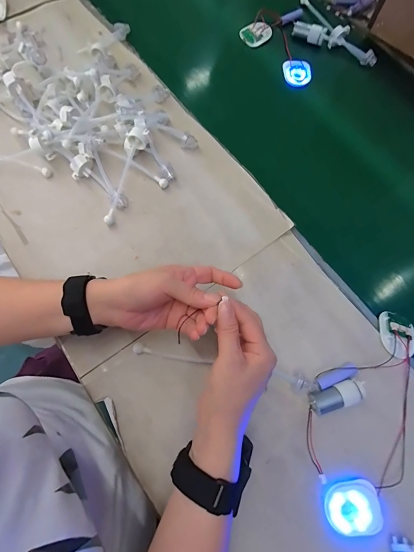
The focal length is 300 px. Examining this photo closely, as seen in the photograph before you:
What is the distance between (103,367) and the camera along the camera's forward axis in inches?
14.12

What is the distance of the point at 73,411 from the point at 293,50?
2.454ft

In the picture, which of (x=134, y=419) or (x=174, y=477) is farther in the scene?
(x=134, y=419)

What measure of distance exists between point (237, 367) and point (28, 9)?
74.5 centimetres

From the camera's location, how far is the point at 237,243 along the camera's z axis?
0.421 metres

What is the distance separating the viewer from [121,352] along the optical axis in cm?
36.9

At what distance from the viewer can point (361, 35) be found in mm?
587

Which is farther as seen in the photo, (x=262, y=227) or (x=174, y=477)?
(x=262, y=227)

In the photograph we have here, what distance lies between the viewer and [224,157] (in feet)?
1.526

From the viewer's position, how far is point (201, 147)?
0.468 metres

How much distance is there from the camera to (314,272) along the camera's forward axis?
0.408 metres

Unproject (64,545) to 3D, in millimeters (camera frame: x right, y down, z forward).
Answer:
(-91, 171, 190)

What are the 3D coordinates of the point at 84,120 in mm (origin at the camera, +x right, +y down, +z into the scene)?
(-177, -224, 431)

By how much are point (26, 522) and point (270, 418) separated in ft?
0.808

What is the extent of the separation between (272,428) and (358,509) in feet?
0.369

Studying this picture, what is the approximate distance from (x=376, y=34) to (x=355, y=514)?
29.97 inches

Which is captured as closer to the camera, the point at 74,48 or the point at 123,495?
the point at 123,495

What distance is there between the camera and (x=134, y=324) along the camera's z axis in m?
0.311

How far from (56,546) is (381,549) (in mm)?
323

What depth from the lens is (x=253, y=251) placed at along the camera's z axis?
0.415m

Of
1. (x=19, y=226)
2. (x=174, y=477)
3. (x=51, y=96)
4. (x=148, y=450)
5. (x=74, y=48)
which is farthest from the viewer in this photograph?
(x=74, y=48)

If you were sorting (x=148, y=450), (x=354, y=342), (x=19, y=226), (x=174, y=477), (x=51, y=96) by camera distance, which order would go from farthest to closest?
(x=51, y=96) > (x=19, y=226) > (x=354, y=342) > (x=148, y=450) > (x=174, y=477)

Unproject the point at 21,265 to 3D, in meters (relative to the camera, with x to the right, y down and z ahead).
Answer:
(-0.252, -0.014, 0.406)
